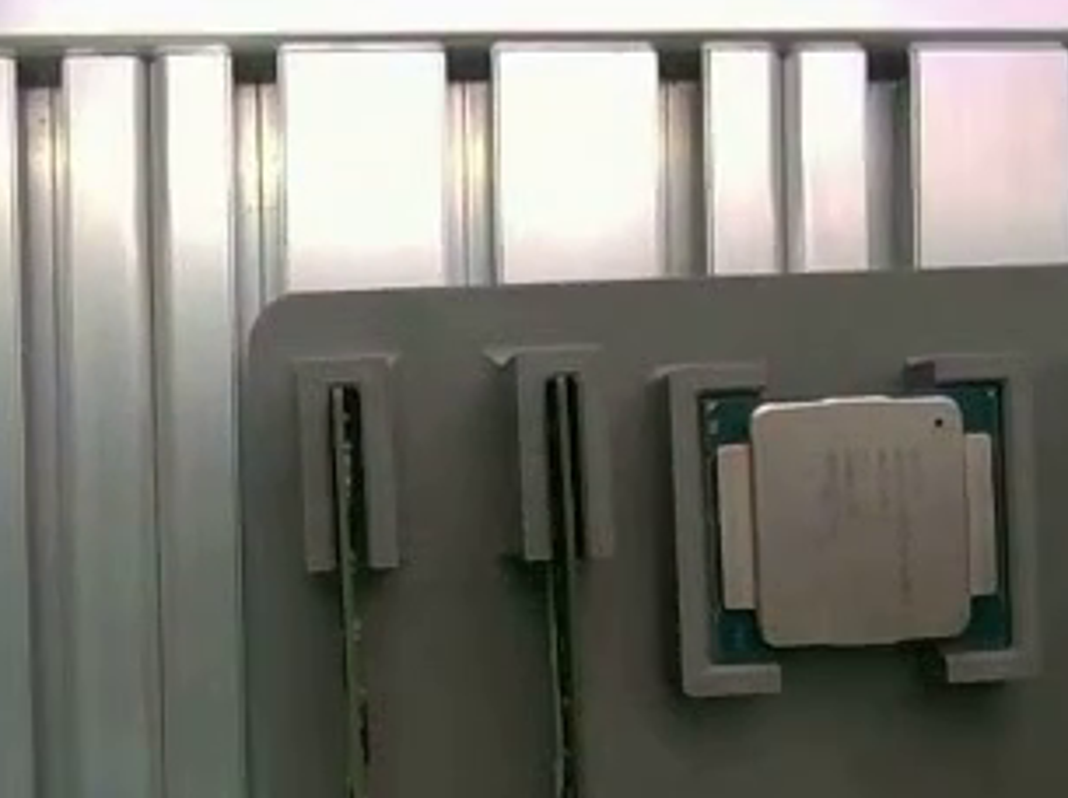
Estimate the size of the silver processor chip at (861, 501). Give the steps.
Real span ≈ 4.3 cm
Opposite edges: (858, 399), (867, 644)
Span in pixels = √((867 − 858)² + (644 − 399)²) = 245 px
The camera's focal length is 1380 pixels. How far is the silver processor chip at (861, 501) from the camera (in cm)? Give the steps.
Depth = focal length × real span ÷ span in pixels = 1380 × 4.3 ÷ 245 = 24.2 cm
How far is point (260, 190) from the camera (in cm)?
26.0
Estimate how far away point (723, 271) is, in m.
0.259
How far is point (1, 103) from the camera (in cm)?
25.4
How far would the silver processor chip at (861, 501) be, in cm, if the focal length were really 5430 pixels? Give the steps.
Depth = focal length × real span ÷ span in pixels = 5430 × 4.3 ÷ 245 = 95.3 cm
